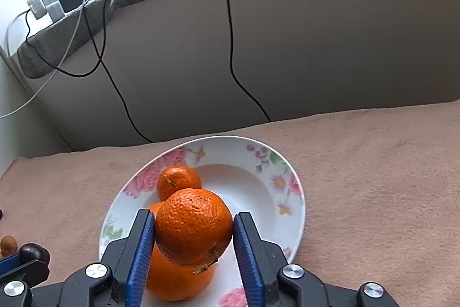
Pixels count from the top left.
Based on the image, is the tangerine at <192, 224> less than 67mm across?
yes
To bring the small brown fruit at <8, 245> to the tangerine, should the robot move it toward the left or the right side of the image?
right
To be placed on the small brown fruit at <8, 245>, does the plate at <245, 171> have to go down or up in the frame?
down
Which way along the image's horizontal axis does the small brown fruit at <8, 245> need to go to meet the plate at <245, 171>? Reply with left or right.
right
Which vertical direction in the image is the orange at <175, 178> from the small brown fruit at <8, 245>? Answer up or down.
up
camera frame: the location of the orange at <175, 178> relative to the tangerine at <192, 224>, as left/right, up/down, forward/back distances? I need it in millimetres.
14 to the left, 5 up, 134 forward
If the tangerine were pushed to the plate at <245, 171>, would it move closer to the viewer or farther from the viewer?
farther
